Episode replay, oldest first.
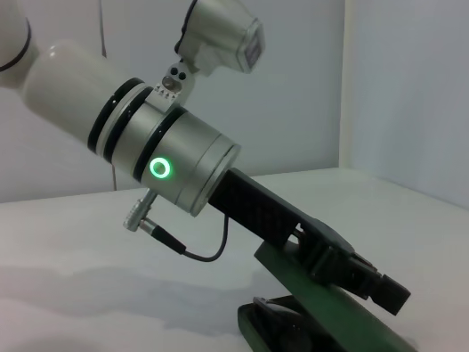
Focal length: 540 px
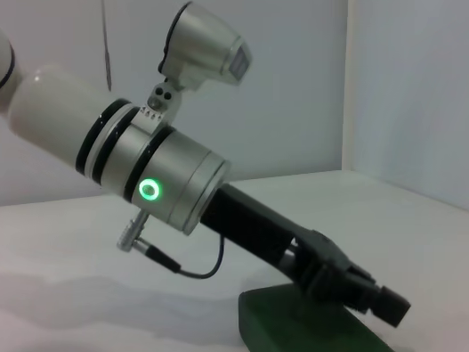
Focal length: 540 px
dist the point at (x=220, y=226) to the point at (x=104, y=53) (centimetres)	47.9
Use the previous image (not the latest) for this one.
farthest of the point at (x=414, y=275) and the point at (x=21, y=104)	point at (x=21, y=104)
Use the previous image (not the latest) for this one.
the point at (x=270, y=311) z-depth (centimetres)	39.4
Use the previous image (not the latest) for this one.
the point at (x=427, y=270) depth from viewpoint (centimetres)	52.2
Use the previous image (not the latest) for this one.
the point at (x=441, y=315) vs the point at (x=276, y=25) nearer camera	point at (x=441, y=315)
